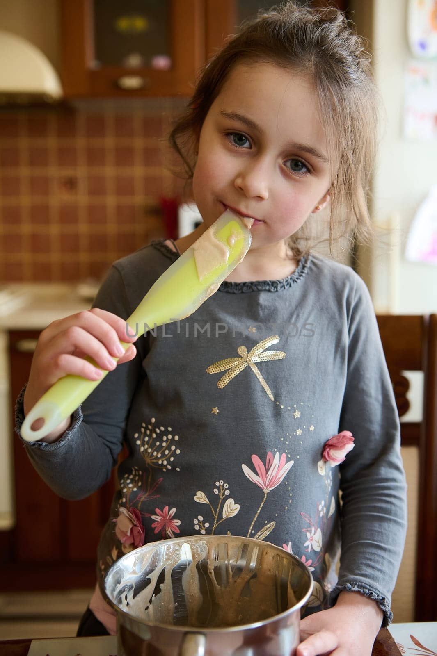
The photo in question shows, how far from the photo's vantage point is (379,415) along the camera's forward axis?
780 mm

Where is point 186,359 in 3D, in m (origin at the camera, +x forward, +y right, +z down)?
(0.74, -0.04, 0.04)

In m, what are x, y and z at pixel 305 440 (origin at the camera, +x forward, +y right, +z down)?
(0.74, 0.11, 0.14)

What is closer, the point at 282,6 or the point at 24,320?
the point at 282,6

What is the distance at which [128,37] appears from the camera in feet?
6.69

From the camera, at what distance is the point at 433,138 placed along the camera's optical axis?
5.94ft

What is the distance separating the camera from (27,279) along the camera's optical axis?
2328 mm

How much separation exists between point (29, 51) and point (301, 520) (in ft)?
5.76

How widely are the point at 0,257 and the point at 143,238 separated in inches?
21.6

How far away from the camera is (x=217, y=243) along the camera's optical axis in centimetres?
62

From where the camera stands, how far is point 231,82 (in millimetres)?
700

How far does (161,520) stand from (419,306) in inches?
54.2

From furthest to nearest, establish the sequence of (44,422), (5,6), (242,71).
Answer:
(5,6) > (242,71) > (44,422)

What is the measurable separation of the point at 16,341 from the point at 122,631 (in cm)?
155

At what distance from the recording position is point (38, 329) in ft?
5.96

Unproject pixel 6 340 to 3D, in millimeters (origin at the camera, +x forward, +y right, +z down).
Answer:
(1835, -643, 38)

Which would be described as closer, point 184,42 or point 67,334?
point 67,334

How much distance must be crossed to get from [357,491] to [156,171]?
1747mm

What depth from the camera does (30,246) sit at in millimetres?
2311

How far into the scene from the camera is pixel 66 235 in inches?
91.0

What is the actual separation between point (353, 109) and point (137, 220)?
5.44ft

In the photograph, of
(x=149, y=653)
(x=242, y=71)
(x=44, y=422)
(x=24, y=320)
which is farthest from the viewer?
(x=24, y=320)

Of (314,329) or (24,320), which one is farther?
(24,320)
